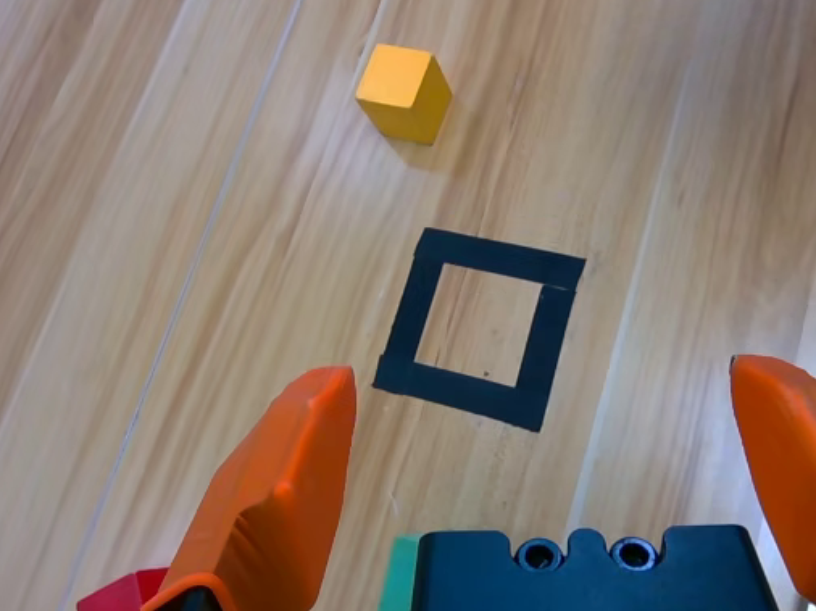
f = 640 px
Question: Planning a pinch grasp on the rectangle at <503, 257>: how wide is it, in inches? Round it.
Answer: 4 inches

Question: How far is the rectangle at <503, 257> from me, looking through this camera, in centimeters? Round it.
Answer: 37 centimeters

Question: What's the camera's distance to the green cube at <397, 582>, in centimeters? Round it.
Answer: 30 centimeters

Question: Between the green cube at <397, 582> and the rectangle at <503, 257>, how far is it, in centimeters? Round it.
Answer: 19 centimeters

